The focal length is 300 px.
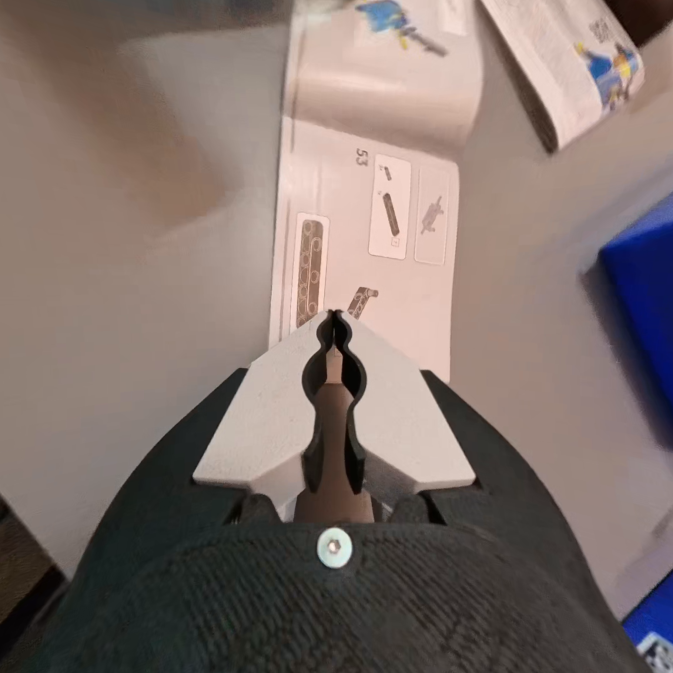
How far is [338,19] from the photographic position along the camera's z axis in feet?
0.53

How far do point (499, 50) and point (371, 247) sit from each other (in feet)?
0.55

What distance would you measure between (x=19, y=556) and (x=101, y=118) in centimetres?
100.1

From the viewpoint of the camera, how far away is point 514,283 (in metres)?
0.19

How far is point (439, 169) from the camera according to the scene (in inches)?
7.09

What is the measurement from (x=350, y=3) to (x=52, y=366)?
0.769ft

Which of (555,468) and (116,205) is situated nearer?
(116,205)

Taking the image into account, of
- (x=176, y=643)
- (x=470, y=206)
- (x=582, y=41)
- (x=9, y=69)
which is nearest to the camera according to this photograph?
(x=176, y=643)

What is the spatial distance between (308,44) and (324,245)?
10.4 centimetres

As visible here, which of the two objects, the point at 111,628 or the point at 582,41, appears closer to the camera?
the point at 111,628

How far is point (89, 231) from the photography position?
0.416 ft

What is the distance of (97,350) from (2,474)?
2.23 inches

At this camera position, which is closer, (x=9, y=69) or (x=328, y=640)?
(x=328, y=640)

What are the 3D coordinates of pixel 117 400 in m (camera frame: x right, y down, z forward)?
(-0.094, 0.027, 0.127)

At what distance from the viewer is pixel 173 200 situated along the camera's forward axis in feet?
0.45

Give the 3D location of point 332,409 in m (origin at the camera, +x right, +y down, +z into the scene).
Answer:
(-0.002, 0.038, 0.155)

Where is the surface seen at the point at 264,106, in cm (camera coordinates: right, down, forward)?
(-3.6, -11.6, 15.1)

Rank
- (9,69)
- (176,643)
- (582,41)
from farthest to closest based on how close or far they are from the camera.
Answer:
(582,41) > (9,69) > (176,643)

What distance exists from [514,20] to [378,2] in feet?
0.32

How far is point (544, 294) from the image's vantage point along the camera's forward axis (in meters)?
0.20

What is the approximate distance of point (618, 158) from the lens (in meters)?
0.23

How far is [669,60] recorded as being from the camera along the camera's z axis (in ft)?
0.83

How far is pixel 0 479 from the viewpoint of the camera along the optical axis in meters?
0.11
